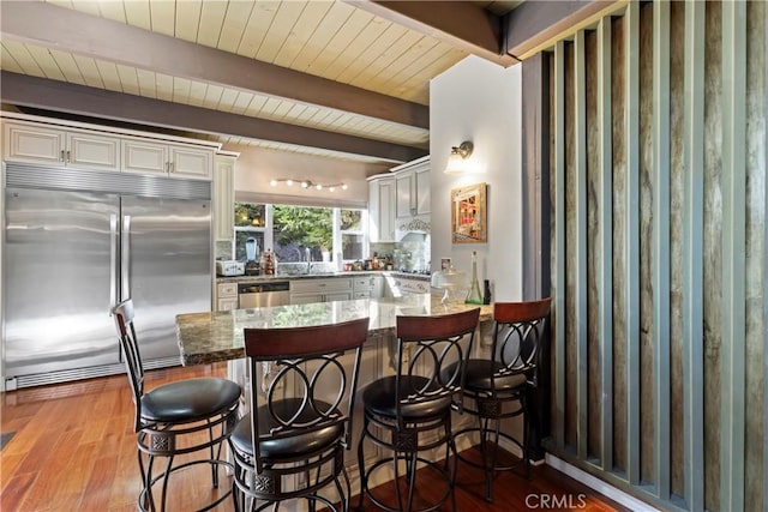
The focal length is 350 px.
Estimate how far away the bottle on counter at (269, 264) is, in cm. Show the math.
Edge pixels: (268, 249), (268, 275)
True size ≈ 36.2 cm
Size in pixels = 275 − 249 = 26 px
Distance = focal length × true size ÷ size in pixels = 350 × 36.2 ÷ 26 = 487.3 cm
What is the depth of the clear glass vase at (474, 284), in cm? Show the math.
Edge pixels: (474, 250), (474, 304)
True size ≈ 37.7 cm
Size in pixels = 304 − 250 = 54 px
Distance = focal length × true size ÷ size in pixels = 350 × 37.7 ÷ 54 = 244.4 cm
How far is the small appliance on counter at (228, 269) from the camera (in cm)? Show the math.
Edge pixels: (216, 269), (245, 267)
True size ≈ 35.9 cm
Size in pixels = √((245 − 216)² + (269 − 267)²) = 29 px
Distance = focal length × true size ÷ size in pixels = 350 × 35.9 ÷ 29 = 433.3 cm
